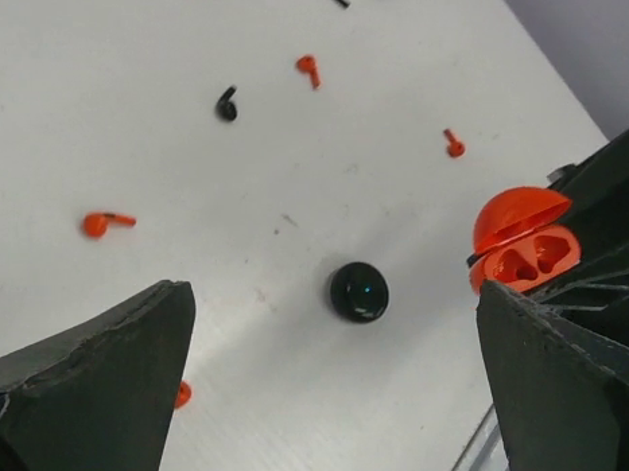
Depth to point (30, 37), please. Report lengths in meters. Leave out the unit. 0.367
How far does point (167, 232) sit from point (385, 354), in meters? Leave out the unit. 0.192
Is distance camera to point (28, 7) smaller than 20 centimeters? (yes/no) no
